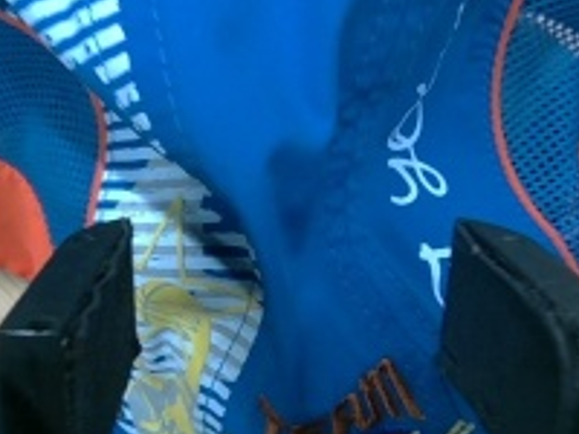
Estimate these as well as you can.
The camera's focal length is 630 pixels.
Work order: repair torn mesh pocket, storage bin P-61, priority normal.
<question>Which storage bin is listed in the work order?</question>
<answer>Bin P-61</answer>
<question>Find the depth of point (319, 426). (Unit: centimeters) Round it. Tell me briefly.</question>
<answer>Roughly 10 cm.</answer>
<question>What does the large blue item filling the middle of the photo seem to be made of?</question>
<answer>It seems to be made of fabric.</answer>
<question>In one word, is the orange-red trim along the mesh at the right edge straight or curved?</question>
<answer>Curved</answer>
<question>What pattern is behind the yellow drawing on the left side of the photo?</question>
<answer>It has white and blue stripes.</answer>
<question>Say how much deeper point (241, 261) sits than point (166, 13). (Unit: centimeters) Round it. Tell me briefly.</question>
<answer>By about 2 cm.</answer>
<question>Estimate the camera's range to the spot at (308, 96). (Unit: centimeters) Round it. Tell me briefly.</question>
<answer>About 9 cm.</answer>
